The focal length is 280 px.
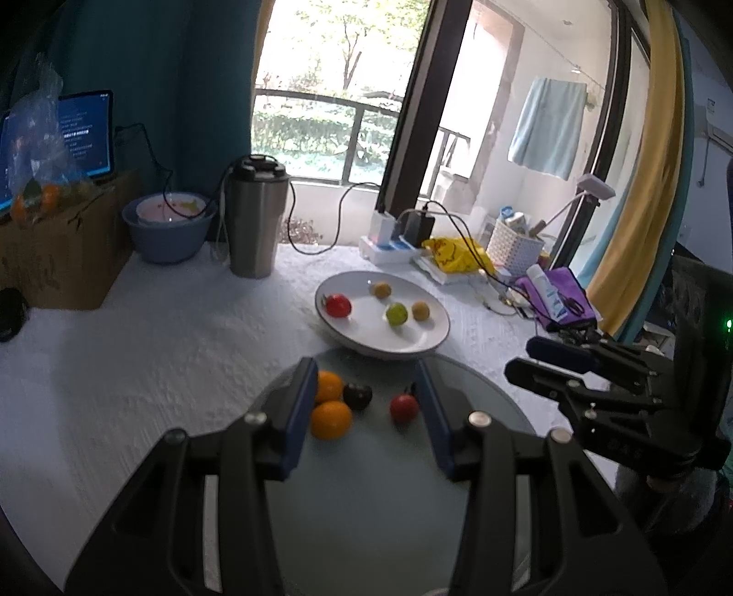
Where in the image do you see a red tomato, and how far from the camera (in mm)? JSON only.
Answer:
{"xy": [402, 407], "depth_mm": 240}

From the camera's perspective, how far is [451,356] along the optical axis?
1.145 feet

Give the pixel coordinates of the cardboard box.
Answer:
[68, 257]

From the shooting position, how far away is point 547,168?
1298mm

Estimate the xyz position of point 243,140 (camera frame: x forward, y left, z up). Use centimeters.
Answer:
(33.8, 17.7, 22.8)

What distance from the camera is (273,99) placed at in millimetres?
1419

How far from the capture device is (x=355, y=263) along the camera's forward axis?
50.3 centimetres

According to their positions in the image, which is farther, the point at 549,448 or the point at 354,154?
the point at 354,154

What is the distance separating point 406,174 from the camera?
55.6 centimetres

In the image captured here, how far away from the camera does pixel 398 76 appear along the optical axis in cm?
153.1

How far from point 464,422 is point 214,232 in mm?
488

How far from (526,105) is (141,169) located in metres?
1.961

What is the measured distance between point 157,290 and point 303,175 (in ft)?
5.706

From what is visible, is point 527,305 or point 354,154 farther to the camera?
point 354,154

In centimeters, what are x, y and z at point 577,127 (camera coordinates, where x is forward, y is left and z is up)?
(103.4, -122.5, 97.0)

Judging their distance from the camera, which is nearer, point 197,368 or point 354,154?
point 197,368

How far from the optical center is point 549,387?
5.14 inches

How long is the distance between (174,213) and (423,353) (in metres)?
0.406

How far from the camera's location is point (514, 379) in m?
0.155
